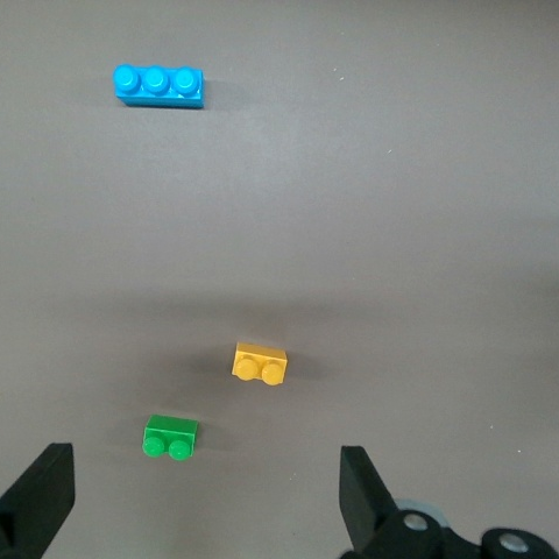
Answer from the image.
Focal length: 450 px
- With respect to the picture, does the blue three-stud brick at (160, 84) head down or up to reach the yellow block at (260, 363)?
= down
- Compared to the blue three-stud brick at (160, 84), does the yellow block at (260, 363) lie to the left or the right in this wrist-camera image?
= right
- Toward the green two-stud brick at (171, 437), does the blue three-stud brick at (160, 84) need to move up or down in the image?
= down
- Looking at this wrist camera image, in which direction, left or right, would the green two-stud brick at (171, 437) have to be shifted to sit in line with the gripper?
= right
